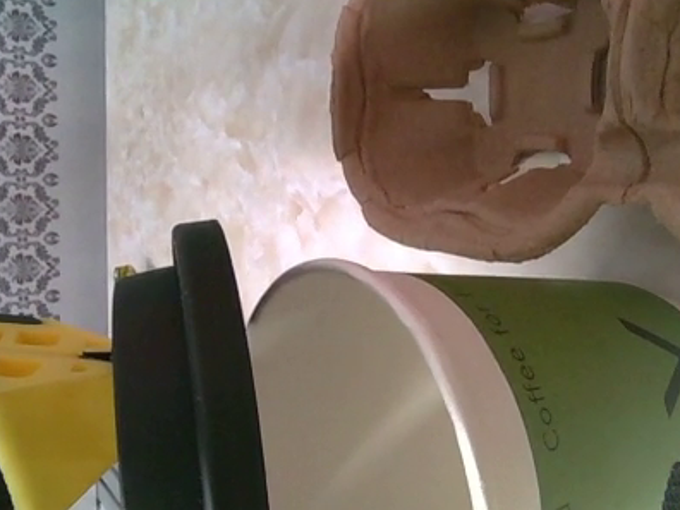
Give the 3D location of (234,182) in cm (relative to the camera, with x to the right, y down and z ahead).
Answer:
(-6.5, -4.5, 41.7)

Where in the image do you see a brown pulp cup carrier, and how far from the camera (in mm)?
[558,81], 211 mm

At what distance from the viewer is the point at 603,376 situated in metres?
0.13

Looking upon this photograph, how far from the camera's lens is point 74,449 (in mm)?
144

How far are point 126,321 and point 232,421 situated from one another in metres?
0.03

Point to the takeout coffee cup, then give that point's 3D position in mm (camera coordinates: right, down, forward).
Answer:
(593, 425), at (46, 31, 124)

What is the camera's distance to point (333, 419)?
16.3 centimetres

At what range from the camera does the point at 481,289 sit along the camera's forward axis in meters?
0.14

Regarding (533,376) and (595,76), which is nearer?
(533,376)

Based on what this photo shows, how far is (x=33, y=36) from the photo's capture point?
25.83 inches

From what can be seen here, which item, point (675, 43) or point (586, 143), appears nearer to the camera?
point (675, 43)

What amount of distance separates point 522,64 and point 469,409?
0.15 metres

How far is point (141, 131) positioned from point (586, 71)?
43.5 centimetres

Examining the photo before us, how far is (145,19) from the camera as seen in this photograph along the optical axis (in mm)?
545

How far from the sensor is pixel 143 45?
54.8 cm

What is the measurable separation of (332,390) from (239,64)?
0.954 ft

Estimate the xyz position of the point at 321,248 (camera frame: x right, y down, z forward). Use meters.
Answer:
(-0.009, -0.004, 0.337)

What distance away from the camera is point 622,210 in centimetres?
19.9

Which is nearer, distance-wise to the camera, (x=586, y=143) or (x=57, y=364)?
(x=57, y=364)
